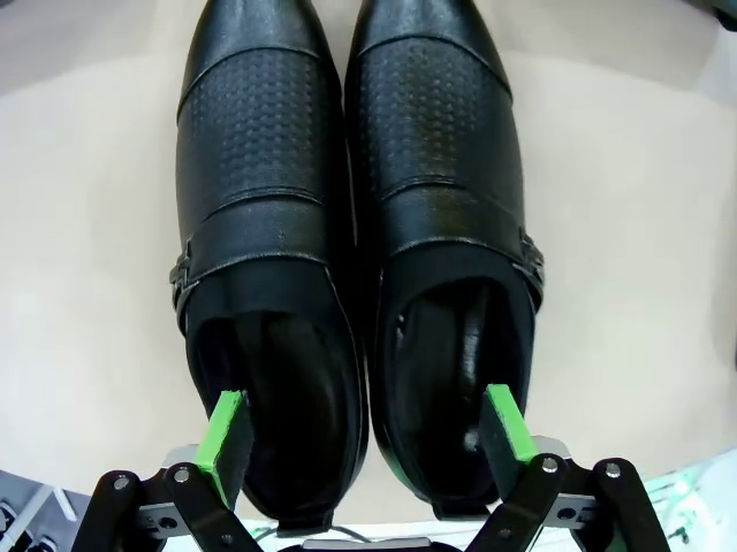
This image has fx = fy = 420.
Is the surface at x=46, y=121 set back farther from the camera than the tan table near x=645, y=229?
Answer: No.
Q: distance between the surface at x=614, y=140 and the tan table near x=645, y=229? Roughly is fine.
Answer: 63 millimeters.
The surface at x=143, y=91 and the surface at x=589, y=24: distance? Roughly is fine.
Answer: 271 millimeters.
